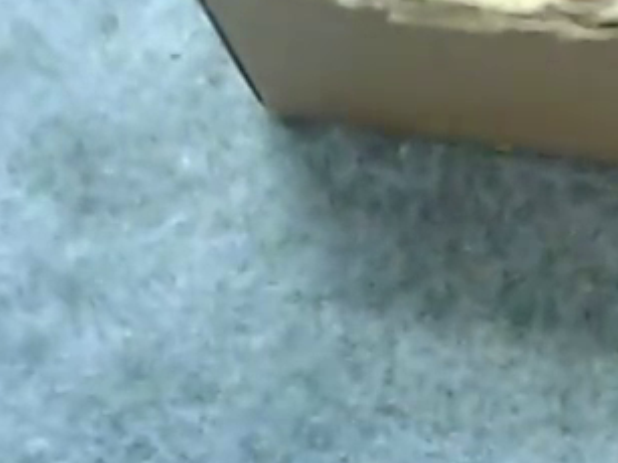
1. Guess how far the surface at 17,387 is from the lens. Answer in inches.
About 5.8 inches from the camera.
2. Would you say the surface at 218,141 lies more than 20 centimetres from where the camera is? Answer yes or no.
No.
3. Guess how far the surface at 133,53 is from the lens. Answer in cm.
Around 15.9 centimetres.
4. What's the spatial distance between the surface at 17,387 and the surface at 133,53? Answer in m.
Looks like 0.057 metres.
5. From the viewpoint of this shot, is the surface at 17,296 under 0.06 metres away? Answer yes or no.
No.
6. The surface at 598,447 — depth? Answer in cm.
The surface at 598,447 sits about 13.1 centimetres away.
